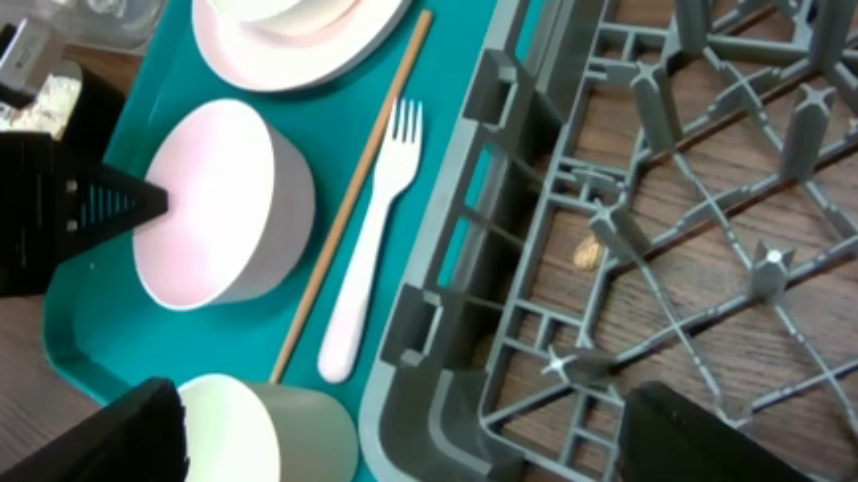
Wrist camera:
Question: How much must you move, and which ways, to put your fingers on the cup at column 274, row 445?
(a) 5 centimeters left, 14 centimeters up, 12 centimeters forward
(b) 5 centimeters left, 14 centimeters down, 12 centimeters forward
(c) 5 centimeters right, 14 centimeters down, 12 centimeters forward
(d) 5 centimeters right, 14 centimeters up, 12 centimeters forward
Answer: (b) 5 centimeters left, 14 centimeters down, 12 centimeters forward

Question: The gripper tips — how far from the chopstick at column 429, row 14?
(a) 144 centimeters
(b) 52 centimeters
(c) 31 centimeters
(d) 87 centimeters
Answer: (c) 31 centimeters

Question: If the jaws kept going straight ahead, would they pass within 3.2 centimeters of the fork at column 401, row 141?
(a) No
(b) Yes
Answer: (a) No

Question: Along the direction of approach, how far does the bowl at column 220, row 248 lie ahead of the tips?
(a) 25 centimeters
(b) 8 centimeters
(c) 14 centimeters
(d) 45 centimeters
Answer: (a) 25 centimeters

Question: Distance the end effector must still advance to draw even with the fork at column 401, row 141?
(a) 27 centimeters
(b) 52 centimeters
Answer: (a) 27 centimeters

Question: The bowl at column 220, row 248 left of the gripper?
(a) No
(b) Yes
Answer: (b) Yes

